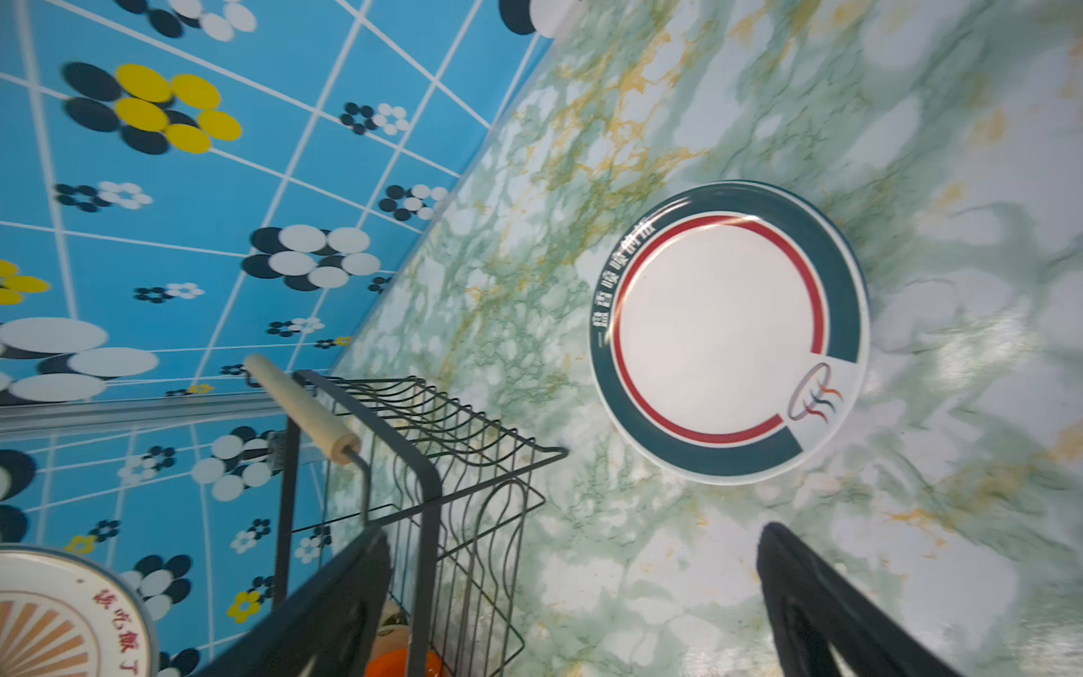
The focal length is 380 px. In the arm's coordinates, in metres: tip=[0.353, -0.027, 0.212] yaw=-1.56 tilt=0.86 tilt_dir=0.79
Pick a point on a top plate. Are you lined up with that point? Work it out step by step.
Top plate: at (731, 308)
Where the gripper would land if lowered vertically: (753, 441)
Offset right in the picture ≈ -0.014 m
Offset up in the picture ≈ 0.080 m
Picture right, in the arm's axes = (cos(yaw), sin(yaw)) = (cos(-1.56), sin(-1.56)) = (0.011, -1.000)
Picture up, in the arm's axes = (-sin(yaw), cos(yaw)) = (1.000, 0.011)
Move = offset right × picture right + offset up × picture up = -0.014 × (0.011, -1.000) + 0.080 × (1.000, 0.011) = (0.080, 0.015) m
Goal = tip + move = (0.353, -0.027) + (0.080, 0.015) = (0.433, -0.012) m
Length of the move = √(0.080² + 0.015²) = 0.081 m
Lined up (within 0.02 m)? 0.081 ≥ 0.02, so no
